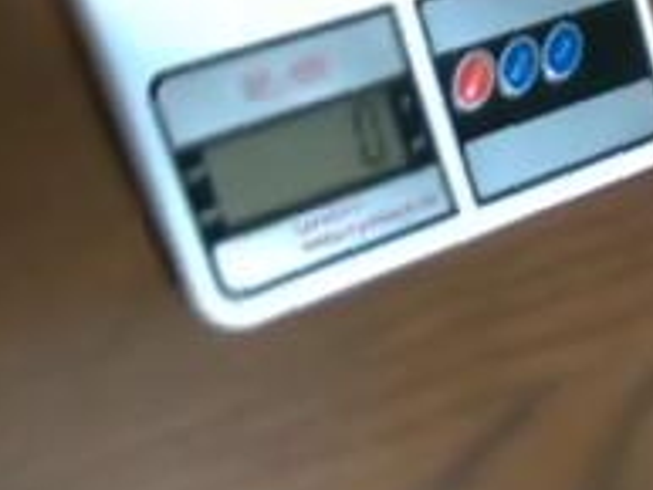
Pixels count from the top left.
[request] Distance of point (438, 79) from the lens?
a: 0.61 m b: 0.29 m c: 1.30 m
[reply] b
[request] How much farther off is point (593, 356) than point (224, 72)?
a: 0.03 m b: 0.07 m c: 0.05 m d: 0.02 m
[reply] c
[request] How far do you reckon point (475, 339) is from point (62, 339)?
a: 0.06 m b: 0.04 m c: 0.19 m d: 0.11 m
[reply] d
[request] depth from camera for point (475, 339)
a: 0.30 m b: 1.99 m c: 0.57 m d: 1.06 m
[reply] a
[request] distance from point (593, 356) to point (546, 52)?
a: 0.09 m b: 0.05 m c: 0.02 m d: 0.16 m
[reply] a
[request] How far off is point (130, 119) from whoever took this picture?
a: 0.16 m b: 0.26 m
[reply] b
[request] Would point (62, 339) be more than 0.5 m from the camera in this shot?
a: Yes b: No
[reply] b
